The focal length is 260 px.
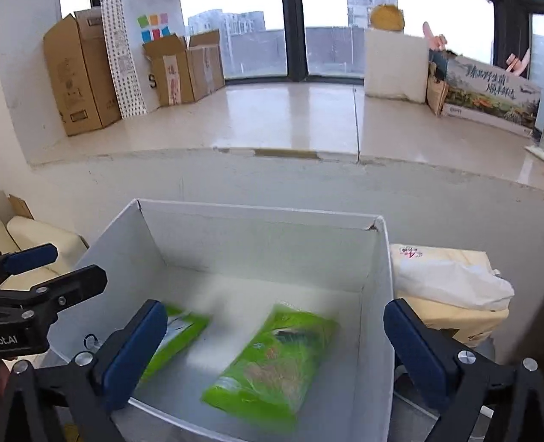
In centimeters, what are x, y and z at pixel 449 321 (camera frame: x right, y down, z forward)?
(16.1, 9.0, 18.5)

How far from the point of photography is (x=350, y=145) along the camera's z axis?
1.130ft

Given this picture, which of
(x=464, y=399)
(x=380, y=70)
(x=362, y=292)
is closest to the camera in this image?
(x=464, y=399)

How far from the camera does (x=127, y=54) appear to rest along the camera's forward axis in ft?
1.746

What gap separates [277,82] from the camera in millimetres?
777

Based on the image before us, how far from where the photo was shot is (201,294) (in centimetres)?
31.6

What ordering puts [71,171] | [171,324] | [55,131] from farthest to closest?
1. [55,131]
2. [71,171]
3. [171,324]

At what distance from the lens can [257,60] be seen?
77.6 centimetres

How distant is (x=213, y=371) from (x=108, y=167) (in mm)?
429

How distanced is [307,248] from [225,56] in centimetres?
82.1

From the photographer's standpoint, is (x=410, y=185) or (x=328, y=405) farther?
(x=410, y=185)

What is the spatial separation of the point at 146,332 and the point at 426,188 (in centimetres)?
35.1

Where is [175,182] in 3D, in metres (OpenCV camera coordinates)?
(-0.163, -0.065, 0.422)

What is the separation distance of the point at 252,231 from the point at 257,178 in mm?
121

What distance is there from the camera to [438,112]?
1.517 feet

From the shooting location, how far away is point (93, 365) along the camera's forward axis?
0.058 metres

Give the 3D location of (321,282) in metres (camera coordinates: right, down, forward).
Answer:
(0.059, 0.073, 0.300)

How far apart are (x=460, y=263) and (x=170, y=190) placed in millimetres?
435

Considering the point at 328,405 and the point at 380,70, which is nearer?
the point at 328,405

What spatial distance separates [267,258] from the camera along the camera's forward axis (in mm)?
296

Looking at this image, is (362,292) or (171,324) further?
(362,292)

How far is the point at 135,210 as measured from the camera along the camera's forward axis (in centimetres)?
29.6

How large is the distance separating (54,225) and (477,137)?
3.989ft
